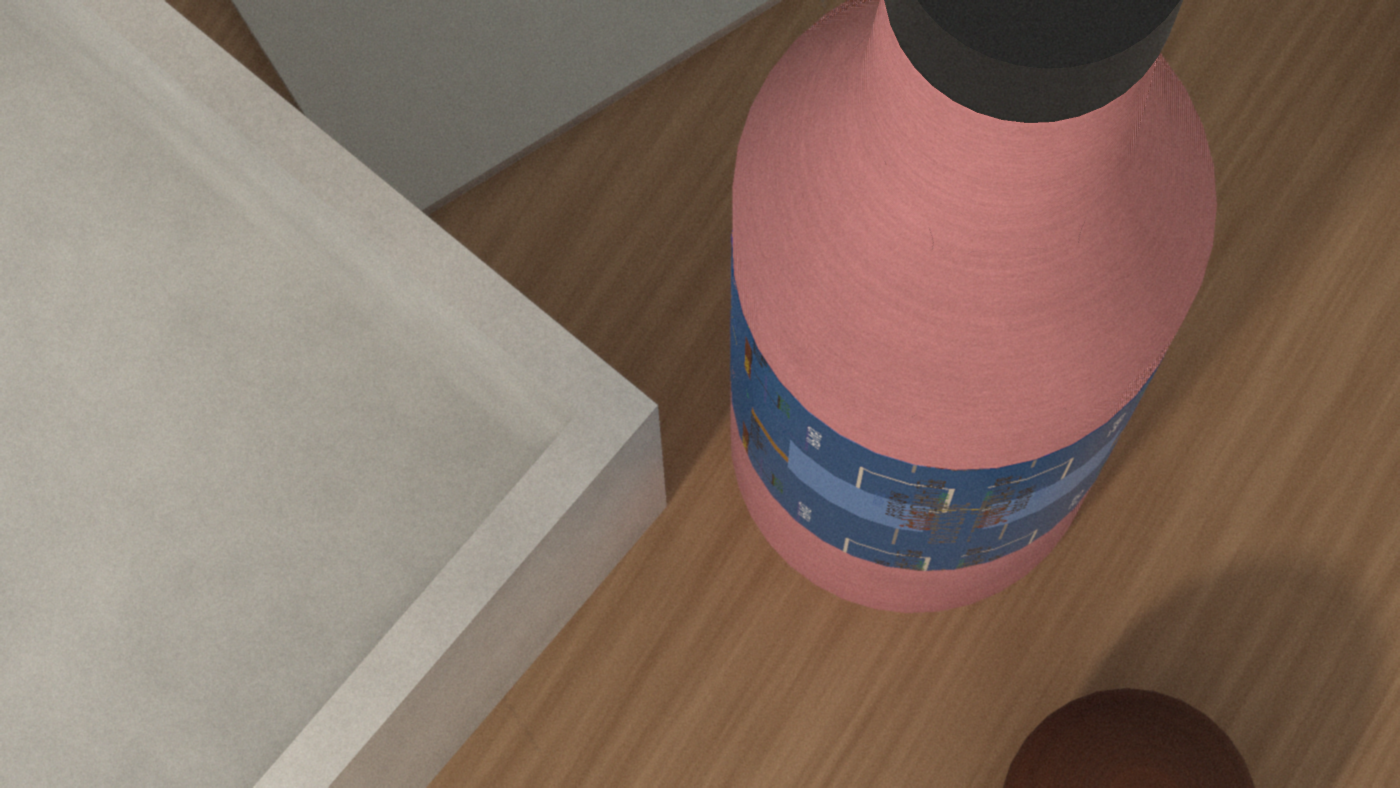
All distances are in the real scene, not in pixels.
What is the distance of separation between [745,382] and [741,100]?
107mm

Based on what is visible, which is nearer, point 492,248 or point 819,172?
point 819,172

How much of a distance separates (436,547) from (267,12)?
0.316 feet

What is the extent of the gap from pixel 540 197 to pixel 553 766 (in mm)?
96

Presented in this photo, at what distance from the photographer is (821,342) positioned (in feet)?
1.30

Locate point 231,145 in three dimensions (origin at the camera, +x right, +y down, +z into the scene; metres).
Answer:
(-0.070, -0.037, 0.491)

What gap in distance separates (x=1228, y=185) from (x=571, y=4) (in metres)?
0.12

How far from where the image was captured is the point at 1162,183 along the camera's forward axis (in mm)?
379

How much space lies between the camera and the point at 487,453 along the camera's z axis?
53.7 centimetres

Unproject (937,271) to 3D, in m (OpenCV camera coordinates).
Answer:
(0.027, -0.014, 0.373)

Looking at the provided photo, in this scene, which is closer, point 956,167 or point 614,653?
point 956,167

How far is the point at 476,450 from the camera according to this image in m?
0.54

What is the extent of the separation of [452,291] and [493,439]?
2.84 inches

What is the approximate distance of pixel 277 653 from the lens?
0.53 m

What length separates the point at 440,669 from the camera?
0.46m

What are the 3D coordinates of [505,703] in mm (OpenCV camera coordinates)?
(-32, 50, 531)

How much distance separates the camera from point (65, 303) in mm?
543

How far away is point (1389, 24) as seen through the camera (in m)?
0.56

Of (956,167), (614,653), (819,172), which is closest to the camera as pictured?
(956,167)

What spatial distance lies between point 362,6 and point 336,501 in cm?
8.5

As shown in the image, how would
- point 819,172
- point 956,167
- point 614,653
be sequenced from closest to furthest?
point 956,167, point 819,172, point 614,653

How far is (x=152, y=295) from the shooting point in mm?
544

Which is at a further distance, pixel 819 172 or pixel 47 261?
pixel 47 261
